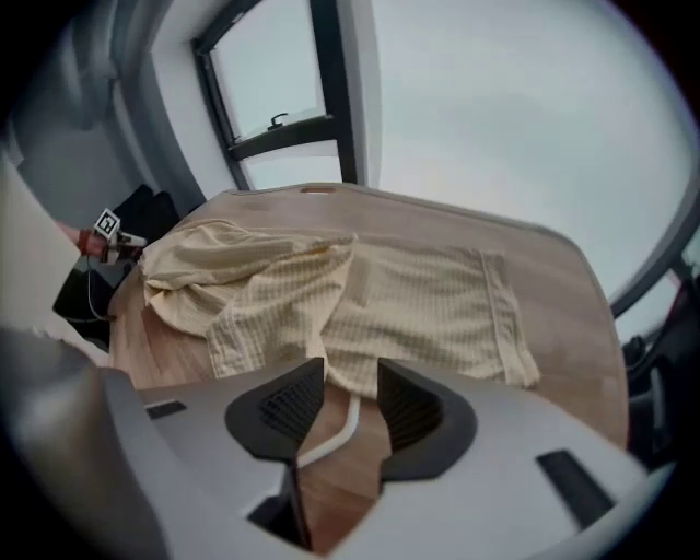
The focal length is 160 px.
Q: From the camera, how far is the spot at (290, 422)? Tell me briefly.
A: That's 68 mm.
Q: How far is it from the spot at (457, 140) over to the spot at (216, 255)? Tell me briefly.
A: The distance is about 761 mm.
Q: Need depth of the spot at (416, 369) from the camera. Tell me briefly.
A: Looks like 85 mm.
